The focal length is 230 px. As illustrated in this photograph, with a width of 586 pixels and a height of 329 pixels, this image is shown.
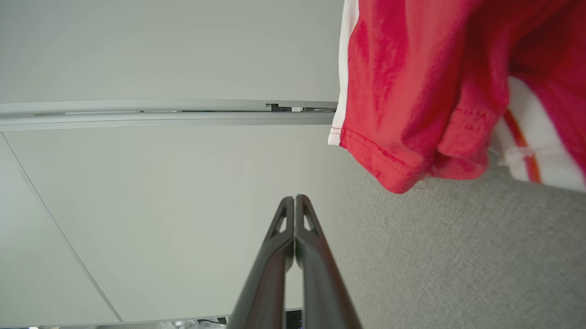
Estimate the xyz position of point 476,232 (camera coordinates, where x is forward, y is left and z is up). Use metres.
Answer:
(0.142, -0.120, -0.045)

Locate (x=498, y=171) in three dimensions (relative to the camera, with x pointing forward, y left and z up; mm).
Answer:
(128, -121, -5)

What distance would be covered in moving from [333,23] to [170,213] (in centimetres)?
57.4

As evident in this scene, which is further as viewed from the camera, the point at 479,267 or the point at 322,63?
the point at 322,63

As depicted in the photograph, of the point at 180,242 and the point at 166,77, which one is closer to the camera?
the point at 166,77

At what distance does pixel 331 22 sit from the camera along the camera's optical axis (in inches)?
16.76

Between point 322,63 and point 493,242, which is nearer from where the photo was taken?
point 493,242

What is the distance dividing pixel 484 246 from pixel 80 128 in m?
0.66

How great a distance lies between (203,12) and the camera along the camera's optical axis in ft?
1.31

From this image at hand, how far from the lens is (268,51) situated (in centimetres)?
44.2

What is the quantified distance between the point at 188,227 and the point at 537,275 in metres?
0.64

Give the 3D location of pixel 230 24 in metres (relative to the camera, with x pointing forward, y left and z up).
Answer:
(0.415, 0.115, 0.259)

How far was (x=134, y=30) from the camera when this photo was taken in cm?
39.4

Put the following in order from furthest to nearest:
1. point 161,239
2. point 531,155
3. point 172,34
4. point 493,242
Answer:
1. point 161,239
2. point 172,34
3. point 493,242
4. point 531,155

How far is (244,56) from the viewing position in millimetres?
441

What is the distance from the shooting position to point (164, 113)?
1.506 feet

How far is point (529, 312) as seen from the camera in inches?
4.20

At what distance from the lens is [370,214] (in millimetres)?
303

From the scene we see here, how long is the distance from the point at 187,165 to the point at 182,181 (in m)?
0.05

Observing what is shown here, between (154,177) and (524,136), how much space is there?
0.60 metres

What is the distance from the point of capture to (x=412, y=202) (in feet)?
0.70

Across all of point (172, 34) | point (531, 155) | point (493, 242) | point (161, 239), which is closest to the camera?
point (531, 155)

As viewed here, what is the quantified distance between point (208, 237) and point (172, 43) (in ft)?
1.57
